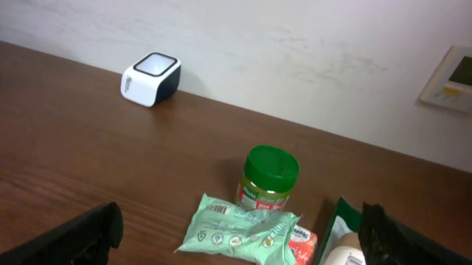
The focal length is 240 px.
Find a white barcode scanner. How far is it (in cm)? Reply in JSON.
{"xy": [151, 76], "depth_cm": 50.6}
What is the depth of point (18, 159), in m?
0.317
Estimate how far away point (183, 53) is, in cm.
59.8
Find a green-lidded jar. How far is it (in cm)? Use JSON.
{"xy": [266, 185], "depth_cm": 27.4}
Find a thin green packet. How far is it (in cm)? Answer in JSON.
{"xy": [231, 232], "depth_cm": 24.6}
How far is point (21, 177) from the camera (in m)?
0.294
